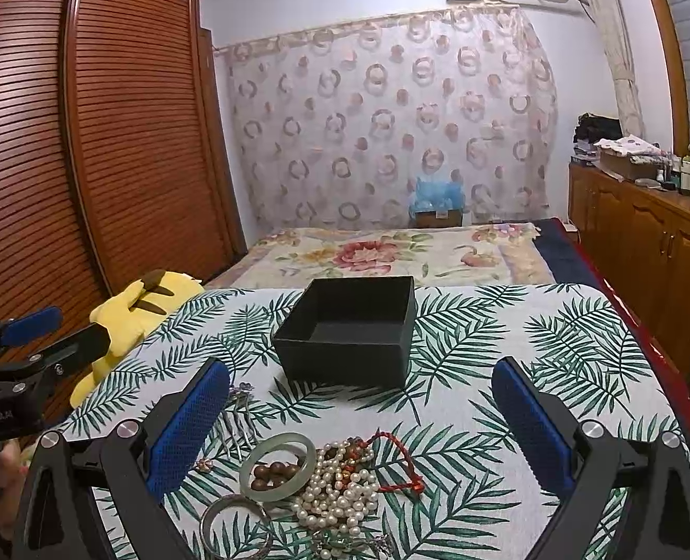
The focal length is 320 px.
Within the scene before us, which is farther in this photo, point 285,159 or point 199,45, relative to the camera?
point 285,159

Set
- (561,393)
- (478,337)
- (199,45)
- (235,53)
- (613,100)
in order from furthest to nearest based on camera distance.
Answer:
(235,53) > (613,100) > (199,45) > (478,337) > (561,393)

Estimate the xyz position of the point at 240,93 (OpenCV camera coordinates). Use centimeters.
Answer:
(-79.3, -137.6, 202.3)

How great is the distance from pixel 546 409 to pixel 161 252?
124.0 cm

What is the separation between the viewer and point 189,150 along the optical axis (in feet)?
3.875

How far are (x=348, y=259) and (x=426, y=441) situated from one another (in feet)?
3.628

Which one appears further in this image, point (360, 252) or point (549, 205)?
point (549, 205)

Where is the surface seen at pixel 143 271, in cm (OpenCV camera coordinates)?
(-70.2, -2.4, 96.2)

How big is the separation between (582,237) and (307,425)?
2157mm

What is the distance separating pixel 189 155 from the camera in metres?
1.186

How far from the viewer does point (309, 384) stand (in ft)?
1.059

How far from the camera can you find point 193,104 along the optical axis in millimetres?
1156

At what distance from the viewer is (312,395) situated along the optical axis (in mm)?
308

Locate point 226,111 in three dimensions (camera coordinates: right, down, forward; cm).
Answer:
(-91.7, -127.7, 209.8)

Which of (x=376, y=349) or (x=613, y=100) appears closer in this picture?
(x=376, y=349)

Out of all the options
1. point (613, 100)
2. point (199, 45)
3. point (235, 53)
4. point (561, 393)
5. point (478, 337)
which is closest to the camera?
point (561, 393)

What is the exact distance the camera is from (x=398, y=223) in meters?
2.235

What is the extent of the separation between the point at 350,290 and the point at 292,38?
2225mm

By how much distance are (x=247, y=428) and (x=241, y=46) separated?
2.549 meters

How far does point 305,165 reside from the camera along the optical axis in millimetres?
2187

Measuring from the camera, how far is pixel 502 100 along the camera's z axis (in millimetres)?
1671

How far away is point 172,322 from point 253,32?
7.723 ft

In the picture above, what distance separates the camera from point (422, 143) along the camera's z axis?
1.970 metres
